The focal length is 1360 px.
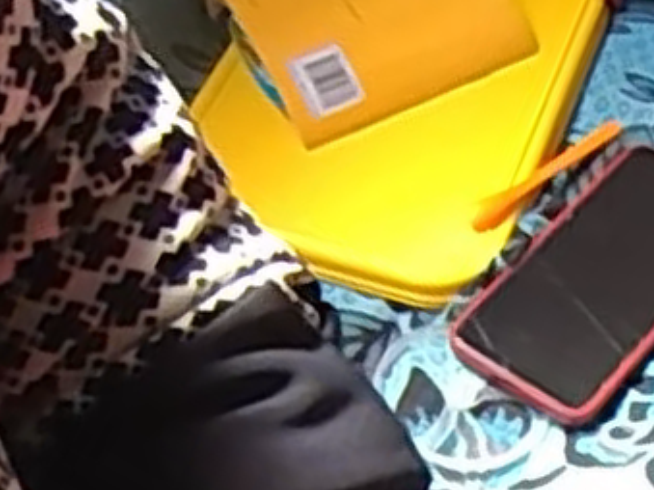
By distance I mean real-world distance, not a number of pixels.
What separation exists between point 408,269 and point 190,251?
31.1 centimetres

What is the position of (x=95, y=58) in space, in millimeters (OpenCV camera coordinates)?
(-56, -46, 341)

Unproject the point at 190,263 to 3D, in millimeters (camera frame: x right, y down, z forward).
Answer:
(-34, 5, 344)

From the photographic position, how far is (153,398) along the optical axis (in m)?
0.331

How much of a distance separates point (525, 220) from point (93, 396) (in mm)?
367

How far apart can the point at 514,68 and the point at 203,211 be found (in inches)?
16.51

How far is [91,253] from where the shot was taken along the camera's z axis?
338mm

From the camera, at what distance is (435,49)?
0.714 metres

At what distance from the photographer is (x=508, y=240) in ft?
2.136

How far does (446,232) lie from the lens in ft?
2.148

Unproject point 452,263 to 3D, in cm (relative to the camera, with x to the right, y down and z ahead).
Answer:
(6.0, 0.9, 64.6)

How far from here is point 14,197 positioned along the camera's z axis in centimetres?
33.4

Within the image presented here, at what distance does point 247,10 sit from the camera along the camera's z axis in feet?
2.365

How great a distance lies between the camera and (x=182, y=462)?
32.5 centimetres

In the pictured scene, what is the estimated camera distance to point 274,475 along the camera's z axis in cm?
32.3
